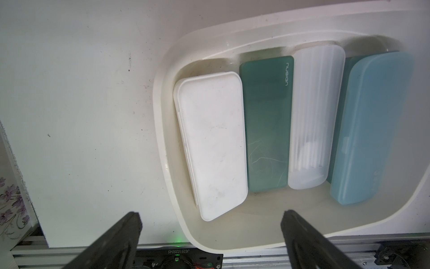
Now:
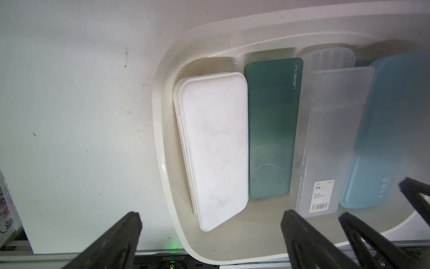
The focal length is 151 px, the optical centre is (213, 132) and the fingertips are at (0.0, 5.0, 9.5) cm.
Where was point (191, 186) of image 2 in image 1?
[191, 178]
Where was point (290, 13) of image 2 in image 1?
[274, 16]
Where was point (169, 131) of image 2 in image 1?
[170, 128]
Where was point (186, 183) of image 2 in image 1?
[188, 176]
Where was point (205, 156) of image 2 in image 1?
[204, 149]
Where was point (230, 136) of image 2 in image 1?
[226, 131]
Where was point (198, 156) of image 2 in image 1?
[197, 150]
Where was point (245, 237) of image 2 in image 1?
[245, 228]
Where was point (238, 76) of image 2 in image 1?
[232, 75]
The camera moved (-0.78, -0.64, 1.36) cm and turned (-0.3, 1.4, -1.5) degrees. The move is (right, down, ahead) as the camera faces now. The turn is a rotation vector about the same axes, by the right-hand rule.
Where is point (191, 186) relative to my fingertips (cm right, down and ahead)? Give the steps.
In image 1: (191, 178)
Lens distortion: small
Without the rotation = (191, 178) rotated by (0.3, -1.4, 1.5) degrees = (186, 177)
Disparity in y = 177 - 186 = -9 px, too small to triangulate
Depth by eye: about 20.2 cm
Right of the camera: about -3.0 cm
Down from the camera: about 6.8 cm
Offset = (right, down, depth) - fingertips = (-3.0, 6.8, 20.2) - (0.0, 5.0, 9.5) = (-3.0, 1.8, 10.7) cm
Between the fingers? no
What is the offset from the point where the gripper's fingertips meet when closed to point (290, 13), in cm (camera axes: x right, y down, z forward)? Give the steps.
In image 1: (274, 16)
Lens distortion: small
Without the rotation = (274, 16) rotated by (0.3, -1.4, 1.5) degrees = (273, 17)
Disparity in x = 273 - 290 = -17 px
Pixels from centre = 273 - 213 = 60 px
Depth = (focal length * move right - pixels from centre * move ahead) / disparity = (151 * (-0.78) - 60 * 1.36) / (-17) = (-117.78 - 81.6) / (-17) = -199.38 / (-17) = 11.7 cm
Right of the camera: about 6.0 cm
Down from the camera: about -8.7 cm
Offset = (right, down, depth) - fingertips = (6.0, -8.7, 11.7) - (0.0, 5.0, 9.5) = (6.0, -13.7, 2.2) cm
Between the fingers? no
